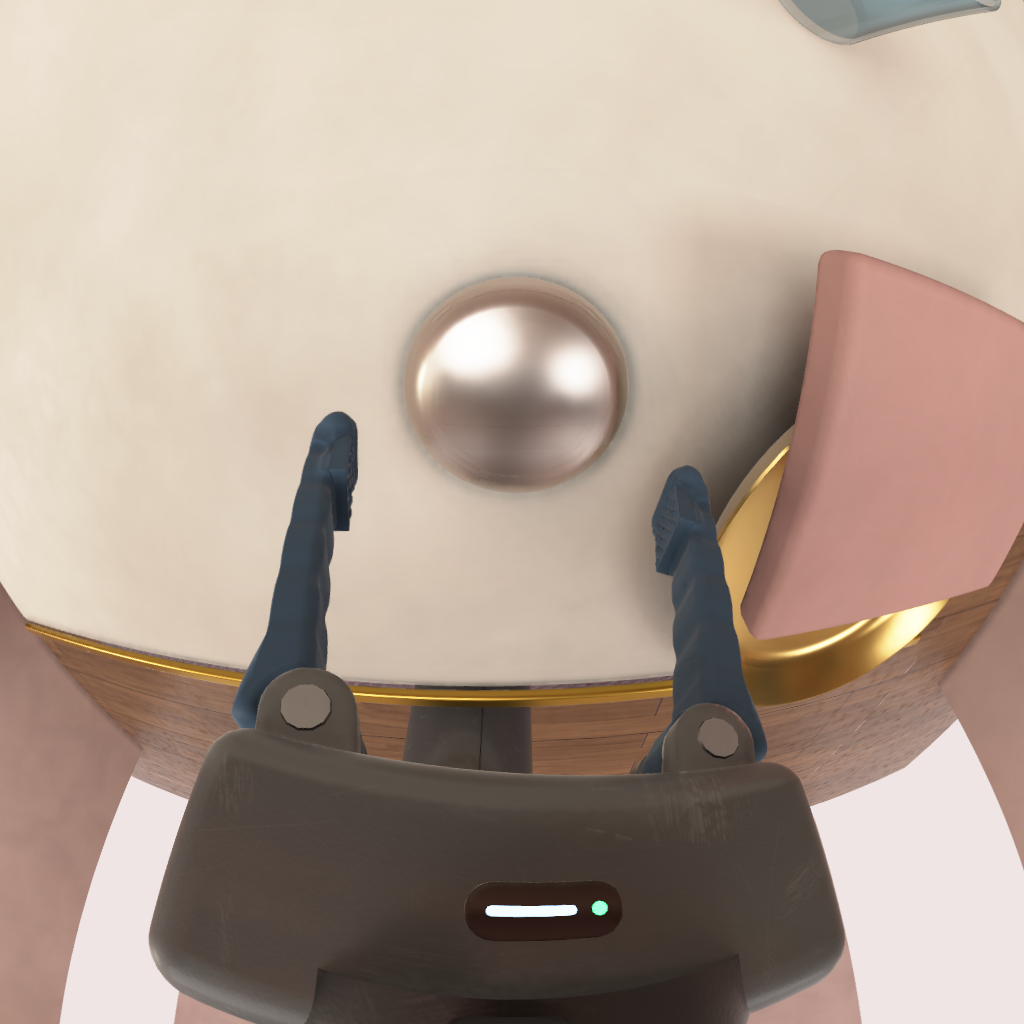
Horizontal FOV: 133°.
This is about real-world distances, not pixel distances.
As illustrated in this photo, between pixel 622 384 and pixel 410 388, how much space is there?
0.103 metres

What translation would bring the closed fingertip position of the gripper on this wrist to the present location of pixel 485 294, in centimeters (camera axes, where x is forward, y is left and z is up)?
(0.5, 1.2, 8.0)

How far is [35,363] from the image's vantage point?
188 mm

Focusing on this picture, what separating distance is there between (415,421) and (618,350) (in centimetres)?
10.6

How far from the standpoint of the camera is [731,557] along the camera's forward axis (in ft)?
0.874

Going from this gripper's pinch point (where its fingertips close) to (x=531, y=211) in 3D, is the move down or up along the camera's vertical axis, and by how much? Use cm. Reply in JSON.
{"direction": "up", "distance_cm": 12.3}

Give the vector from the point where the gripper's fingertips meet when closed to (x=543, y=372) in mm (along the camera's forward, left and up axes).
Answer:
(20, -14, 47)

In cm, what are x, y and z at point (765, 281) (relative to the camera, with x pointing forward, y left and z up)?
(18.4, -13.4, 12.2)

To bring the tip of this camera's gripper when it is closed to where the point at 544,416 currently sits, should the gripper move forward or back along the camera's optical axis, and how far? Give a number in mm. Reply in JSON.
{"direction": "forward", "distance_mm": 32}

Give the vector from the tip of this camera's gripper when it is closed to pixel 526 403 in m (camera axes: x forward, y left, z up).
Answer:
(0.029, -0.006, 0.035)

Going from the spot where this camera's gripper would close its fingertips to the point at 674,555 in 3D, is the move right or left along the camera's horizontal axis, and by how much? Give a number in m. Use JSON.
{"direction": "right", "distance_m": 0.058}

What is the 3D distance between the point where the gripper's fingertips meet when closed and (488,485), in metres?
0.060

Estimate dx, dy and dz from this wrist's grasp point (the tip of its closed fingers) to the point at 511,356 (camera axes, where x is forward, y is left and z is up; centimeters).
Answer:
(1.6, 0.1, 5.4)

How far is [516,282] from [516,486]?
0.104 meters

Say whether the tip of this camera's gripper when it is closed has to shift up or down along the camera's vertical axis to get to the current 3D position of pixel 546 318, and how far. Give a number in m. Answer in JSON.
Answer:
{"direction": "up", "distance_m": 0.069}

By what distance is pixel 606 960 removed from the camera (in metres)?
0.031

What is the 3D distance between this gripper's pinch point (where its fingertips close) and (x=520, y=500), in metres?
0.086

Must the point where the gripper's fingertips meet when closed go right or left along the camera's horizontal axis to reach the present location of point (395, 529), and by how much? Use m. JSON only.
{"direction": "left", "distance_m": 0.075}

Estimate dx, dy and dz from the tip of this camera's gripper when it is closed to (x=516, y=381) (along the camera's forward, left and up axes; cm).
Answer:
(2.3, -0.2, 4.4)

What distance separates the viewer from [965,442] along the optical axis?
0.137m
